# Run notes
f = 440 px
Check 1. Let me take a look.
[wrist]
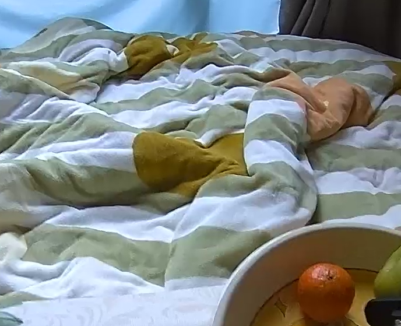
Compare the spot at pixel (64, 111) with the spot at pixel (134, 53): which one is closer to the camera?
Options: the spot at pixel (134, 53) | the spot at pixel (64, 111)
the spot at pixel (64, 111)

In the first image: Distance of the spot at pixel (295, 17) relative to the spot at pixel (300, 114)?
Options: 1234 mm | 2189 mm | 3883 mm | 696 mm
696 mm

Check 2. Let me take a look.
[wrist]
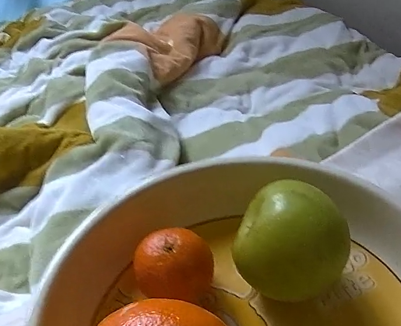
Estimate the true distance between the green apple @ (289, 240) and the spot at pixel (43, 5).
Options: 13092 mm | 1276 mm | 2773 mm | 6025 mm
1276 mm

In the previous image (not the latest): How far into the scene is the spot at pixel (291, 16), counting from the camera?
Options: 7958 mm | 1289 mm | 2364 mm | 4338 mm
1289 mm

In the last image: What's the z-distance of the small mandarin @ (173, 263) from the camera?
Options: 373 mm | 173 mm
173 mm

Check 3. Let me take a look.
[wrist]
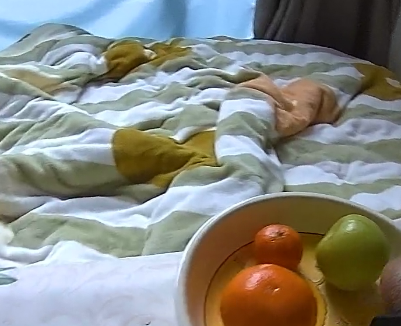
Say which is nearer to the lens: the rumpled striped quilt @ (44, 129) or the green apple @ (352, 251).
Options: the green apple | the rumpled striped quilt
the green apple

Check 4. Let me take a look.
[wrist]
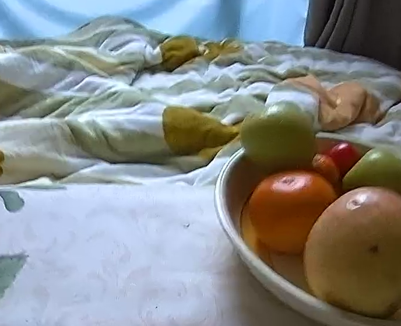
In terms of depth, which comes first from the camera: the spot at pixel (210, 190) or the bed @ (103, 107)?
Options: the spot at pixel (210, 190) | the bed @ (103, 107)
the spot at pixel (210, 190)

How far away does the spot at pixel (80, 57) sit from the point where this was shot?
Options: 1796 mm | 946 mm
946 mm

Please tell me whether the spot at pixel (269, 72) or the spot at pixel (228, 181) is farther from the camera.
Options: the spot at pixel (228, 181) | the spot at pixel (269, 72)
the spot at pixel (269, 72)

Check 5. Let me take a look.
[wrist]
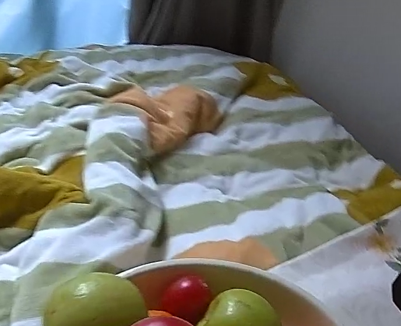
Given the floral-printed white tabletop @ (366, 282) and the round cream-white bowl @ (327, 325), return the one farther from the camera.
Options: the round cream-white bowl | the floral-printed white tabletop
the floral-printed white tabletop

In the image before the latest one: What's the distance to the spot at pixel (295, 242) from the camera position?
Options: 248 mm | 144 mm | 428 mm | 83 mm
248 mm

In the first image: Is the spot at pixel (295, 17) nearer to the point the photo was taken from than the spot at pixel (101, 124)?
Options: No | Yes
No

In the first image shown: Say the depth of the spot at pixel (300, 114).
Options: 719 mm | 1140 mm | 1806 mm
719 mm

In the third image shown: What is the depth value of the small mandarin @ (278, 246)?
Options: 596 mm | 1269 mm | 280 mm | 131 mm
280 mm

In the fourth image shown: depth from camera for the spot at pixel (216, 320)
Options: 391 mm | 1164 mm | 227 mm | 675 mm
227 mm

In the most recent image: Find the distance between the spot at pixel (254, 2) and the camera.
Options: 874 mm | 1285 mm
1285 mm

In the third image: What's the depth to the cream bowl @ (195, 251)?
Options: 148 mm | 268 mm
268 mm

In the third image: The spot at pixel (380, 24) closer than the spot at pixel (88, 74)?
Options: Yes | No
No

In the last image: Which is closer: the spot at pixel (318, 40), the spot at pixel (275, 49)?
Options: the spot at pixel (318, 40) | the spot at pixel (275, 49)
the spot at pixel (318, 40)

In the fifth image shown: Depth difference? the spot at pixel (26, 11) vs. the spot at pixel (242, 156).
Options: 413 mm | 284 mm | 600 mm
413 mm

